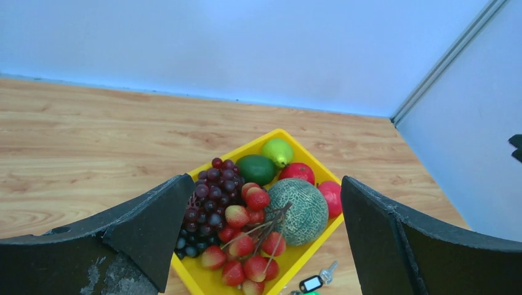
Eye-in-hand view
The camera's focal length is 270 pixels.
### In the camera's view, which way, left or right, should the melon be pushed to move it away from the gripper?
Right

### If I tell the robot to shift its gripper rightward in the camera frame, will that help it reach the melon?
Yes

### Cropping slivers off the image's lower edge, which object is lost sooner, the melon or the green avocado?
The melon

